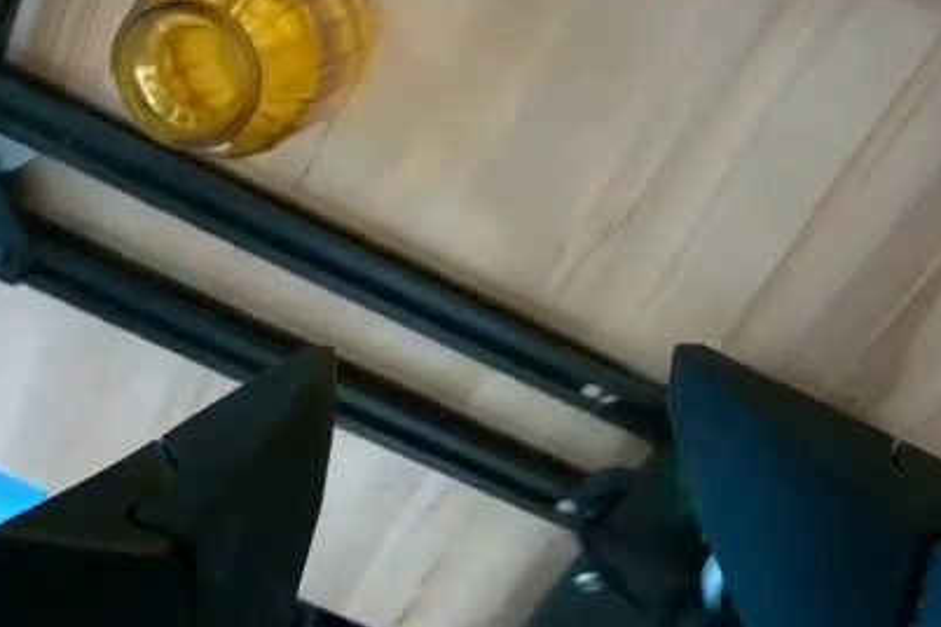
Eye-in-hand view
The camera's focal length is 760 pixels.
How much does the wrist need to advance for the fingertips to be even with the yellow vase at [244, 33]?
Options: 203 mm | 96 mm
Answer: 96 mm
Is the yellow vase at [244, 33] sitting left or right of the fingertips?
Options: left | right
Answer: left
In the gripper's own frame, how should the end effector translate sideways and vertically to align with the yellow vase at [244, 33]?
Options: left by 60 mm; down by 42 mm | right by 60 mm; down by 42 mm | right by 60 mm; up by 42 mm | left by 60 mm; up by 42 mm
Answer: left by 60 mm; up by 42 mm
